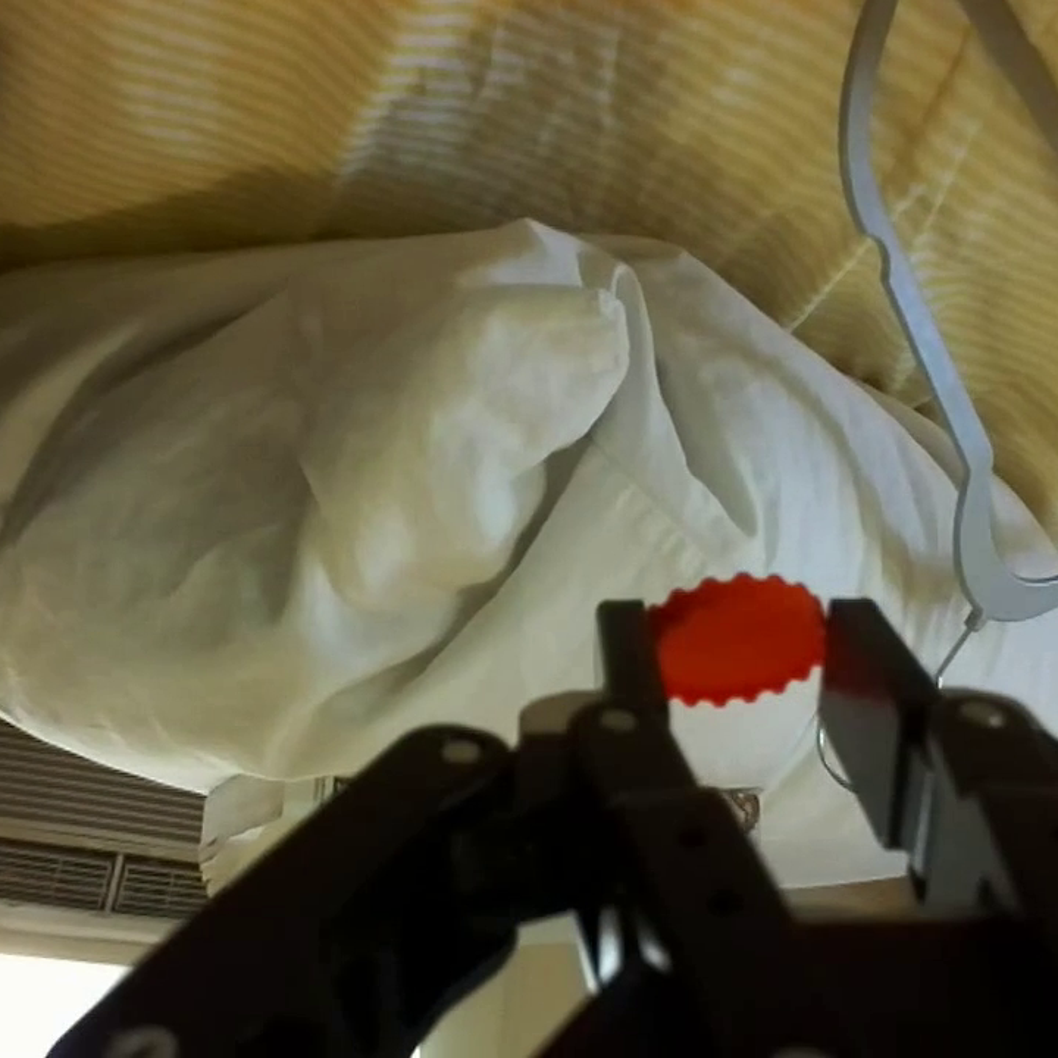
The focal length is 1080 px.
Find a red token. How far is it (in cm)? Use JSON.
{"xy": [736, 626], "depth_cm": 16.6}
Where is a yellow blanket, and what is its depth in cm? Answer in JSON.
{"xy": [69, 127], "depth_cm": 35.1}
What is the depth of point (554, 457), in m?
0.30
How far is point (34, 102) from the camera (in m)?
0.34
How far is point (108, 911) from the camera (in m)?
1.35
